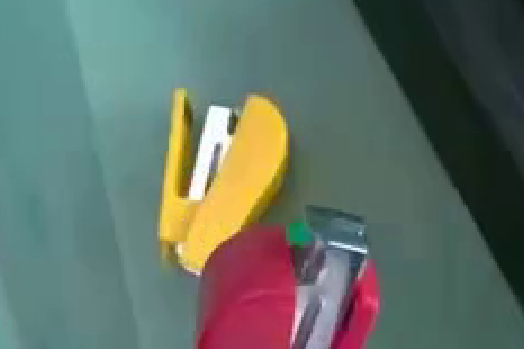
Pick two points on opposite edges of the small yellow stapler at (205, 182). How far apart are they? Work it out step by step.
Physical size ≈ 2.4 cm
Opposite edges: (165, 177), (277, 191)
Size in the image = √((277 - 165)² + (191 - 177)²) = 113 px
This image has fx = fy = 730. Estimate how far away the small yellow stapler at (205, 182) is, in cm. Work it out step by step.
Depth = focal length · physical size / size in the image = 730 · 2.4 / 113 = 15.5 cm
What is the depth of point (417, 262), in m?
0.166
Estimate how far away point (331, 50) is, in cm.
17.2
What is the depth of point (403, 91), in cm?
16.8
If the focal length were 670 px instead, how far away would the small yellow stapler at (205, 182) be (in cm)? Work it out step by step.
Depth = focal length · physical size / size in the image = 670 · 2.4 / 113 = 14.2 cm
